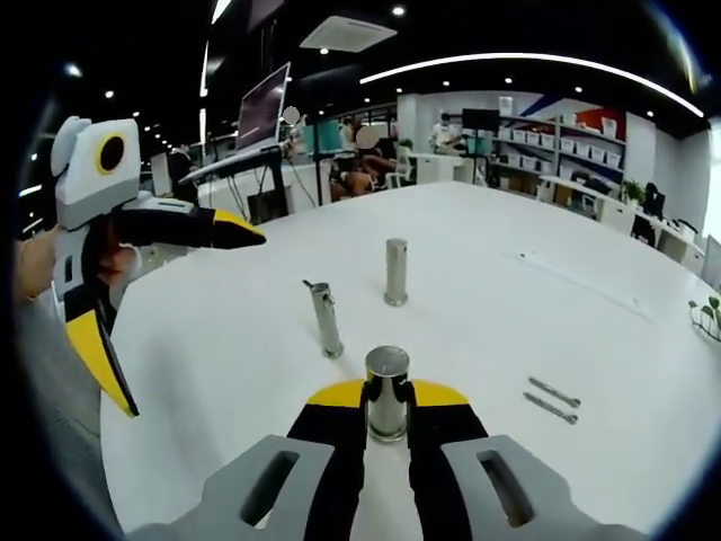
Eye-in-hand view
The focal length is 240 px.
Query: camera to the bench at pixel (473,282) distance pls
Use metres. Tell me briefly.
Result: Roughly 0.27 m.
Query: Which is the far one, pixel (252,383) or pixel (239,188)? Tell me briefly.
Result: I'd go with pixel (239,188).
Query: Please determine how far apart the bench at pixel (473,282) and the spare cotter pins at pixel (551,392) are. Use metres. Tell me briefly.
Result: It's about 0.16 m.
